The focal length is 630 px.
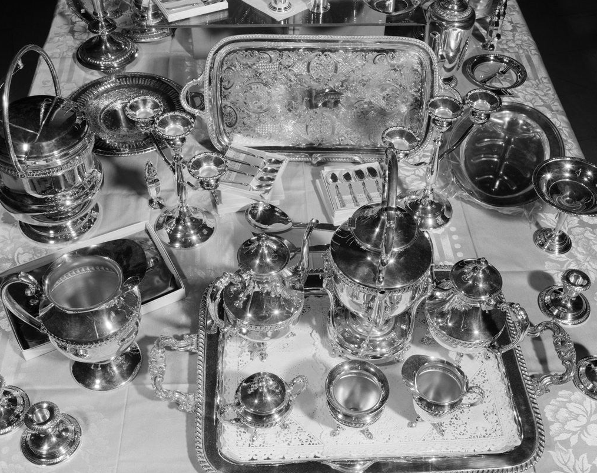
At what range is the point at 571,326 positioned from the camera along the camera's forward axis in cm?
122

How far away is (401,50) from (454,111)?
0.61ft

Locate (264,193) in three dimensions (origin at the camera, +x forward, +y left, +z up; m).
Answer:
(1.37, 0.07, 0.09)

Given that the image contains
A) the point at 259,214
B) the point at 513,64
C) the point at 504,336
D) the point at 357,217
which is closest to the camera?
the point at 357,217

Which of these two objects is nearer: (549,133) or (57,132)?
(57,132)

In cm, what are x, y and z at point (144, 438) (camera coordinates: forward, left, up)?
(105, 26, -34)

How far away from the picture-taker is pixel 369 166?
1440 millimetres

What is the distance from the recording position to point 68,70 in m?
1.73

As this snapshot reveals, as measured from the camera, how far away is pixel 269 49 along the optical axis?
4.55 ft

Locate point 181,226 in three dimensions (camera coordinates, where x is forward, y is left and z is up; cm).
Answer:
(136, 25, 2)

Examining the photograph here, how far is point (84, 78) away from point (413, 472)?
1311 millimetres

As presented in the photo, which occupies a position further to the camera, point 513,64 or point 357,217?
point 513,64

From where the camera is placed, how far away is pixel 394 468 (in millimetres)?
998

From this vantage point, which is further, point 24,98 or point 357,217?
point 24,98

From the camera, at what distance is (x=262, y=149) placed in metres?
1.48

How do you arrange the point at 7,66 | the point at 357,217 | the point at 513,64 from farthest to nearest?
1. the point at 7,66
2. the point at 513,64
3. the point at 357,217

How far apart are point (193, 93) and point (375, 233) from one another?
2.65 feet

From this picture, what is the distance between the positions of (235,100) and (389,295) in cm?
69

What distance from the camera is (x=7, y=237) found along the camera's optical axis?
136 cm

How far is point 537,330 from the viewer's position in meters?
1.10

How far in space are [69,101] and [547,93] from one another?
47.3 inches

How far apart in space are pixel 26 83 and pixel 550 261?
7.91ft

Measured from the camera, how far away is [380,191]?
4.54 feet
